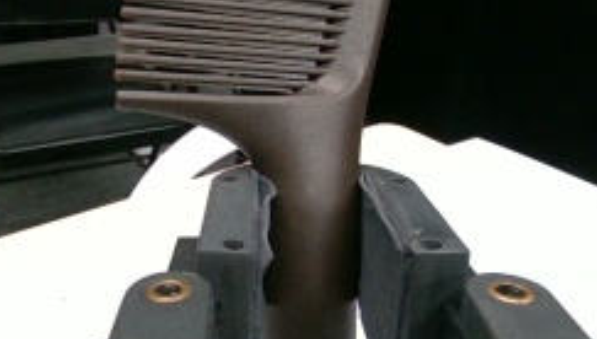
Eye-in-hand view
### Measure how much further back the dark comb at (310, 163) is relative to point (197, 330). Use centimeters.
3.5 cm

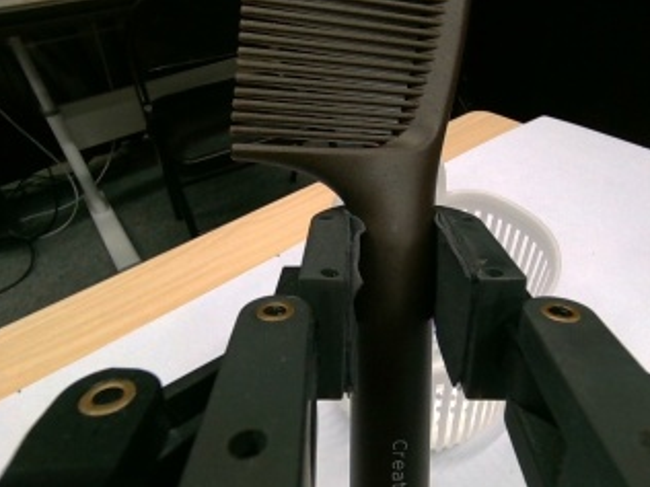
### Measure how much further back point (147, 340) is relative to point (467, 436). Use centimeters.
9.0 cm

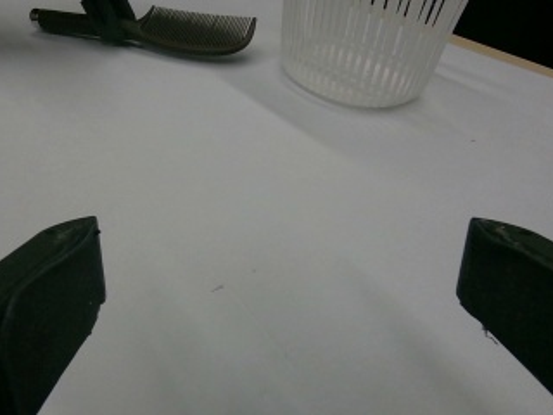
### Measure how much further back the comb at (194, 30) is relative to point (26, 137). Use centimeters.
11.3 cm

